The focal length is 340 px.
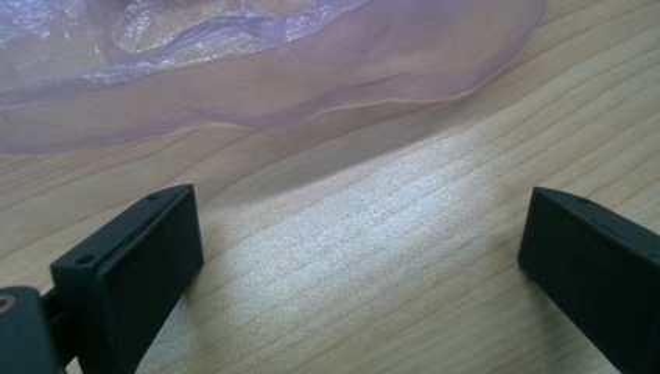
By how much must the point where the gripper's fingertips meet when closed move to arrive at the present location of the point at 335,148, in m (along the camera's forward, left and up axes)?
(0.002, 0.008, 0.021)

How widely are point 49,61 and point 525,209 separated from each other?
183 mm

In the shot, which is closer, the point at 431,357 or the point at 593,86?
the point at 431,357

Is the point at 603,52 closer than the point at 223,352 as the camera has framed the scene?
No

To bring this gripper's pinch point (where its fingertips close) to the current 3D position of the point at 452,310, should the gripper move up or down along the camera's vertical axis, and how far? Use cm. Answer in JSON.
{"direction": "down", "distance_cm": 2.7}

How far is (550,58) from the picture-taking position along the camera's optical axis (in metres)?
0.13

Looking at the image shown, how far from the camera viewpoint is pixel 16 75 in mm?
128

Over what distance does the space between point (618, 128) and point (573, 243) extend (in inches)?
2.99

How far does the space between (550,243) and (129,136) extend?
13.2 centimetres

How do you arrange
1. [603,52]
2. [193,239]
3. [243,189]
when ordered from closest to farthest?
[193,239], [243,189], [603,52]

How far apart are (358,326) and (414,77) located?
9.2 cm

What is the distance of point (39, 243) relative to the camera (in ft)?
0.33

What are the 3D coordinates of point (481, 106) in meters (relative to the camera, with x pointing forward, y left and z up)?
(0.124, -0.056, 0.029)

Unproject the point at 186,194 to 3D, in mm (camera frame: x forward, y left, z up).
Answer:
(81, 35, -2)

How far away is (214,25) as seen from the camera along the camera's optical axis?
0.453 ft

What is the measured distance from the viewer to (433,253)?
3.93 inches

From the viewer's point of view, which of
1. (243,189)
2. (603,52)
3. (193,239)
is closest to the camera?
(193,239)

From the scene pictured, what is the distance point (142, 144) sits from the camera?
0.12 metres

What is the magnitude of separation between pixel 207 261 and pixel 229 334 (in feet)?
0.07

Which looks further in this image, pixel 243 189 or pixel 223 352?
pixel 243 189

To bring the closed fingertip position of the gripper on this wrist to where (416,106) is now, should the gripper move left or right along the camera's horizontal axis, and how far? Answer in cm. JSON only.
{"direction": "right", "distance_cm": 2.2}

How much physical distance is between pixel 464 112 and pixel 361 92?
0.125 feet

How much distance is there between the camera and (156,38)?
13.8 centimetres

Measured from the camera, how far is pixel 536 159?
0.372 feet

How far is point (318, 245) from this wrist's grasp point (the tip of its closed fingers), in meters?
0.02

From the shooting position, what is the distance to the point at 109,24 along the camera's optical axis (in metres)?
0.14

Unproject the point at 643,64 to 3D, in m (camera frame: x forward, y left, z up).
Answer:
(0.132, -0.123, 0.048)
